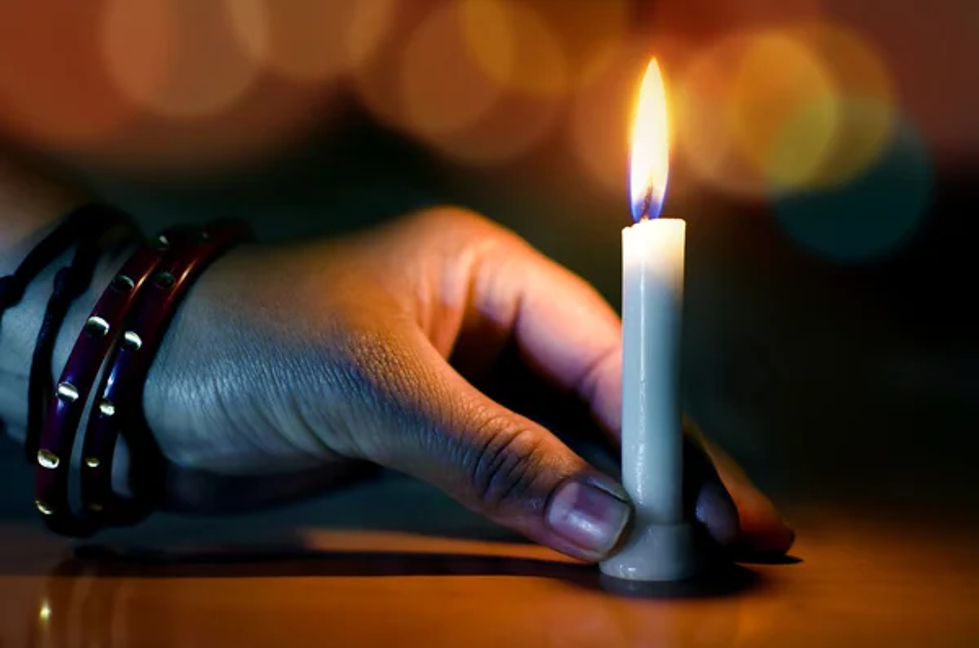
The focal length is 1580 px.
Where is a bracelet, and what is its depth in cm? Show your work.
Pixel: (121, 389)
Opposite edges: (62, 532), (183, 235)
Size in the image = √((183 − 62)² + (532 − 235)²) = 321 px
Physical size ≈ 7.9 cm
Distance from the camera = focal length × physical size ÷ size in the image = 1580 × 7.9 ÷ 321 = 38.9 cm
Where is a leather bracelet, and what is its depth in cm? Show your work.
Pixel: (84, 382)
Opposite edges: (41, 510), (165, 232)
Size in the image = √((165 − 41)² + (510 − 232)²) = 304 px
Physical size ≈ 7.3 cm
Distance from the camera = focal length × physical size ÷ size in the image = 1580 × 7.3 ÷ 304 = 37.9 cm
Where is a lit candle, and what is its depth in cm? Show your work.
Pixel: (651, 359)
Opposite edges: (651, 66), (656, 580)
Size in the image = √((656 − 651)² + (580 − 66)²) = 514 px
Physical size ≈ 11.6 cm
Distance from the camera = focal length × physical size ÷ size in the image = 1580 × 11.6 ÷ 514 = 35.7 cm
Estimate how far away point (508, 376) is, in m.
0.470
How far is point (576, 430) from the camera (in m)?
0.468
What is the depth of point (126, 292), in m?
0.385
